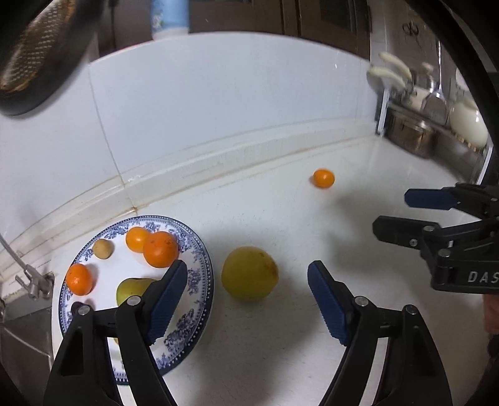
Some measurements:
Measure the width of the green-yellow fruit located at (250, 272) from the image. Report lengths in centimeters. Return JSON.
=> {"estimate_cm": 4.6}
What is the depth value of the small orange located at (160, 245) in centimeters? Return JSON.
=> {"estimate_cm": 17.9}
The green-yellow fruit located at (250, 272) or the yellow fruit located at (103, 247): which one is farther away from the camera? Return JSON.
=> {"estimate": "yellow fruit"}
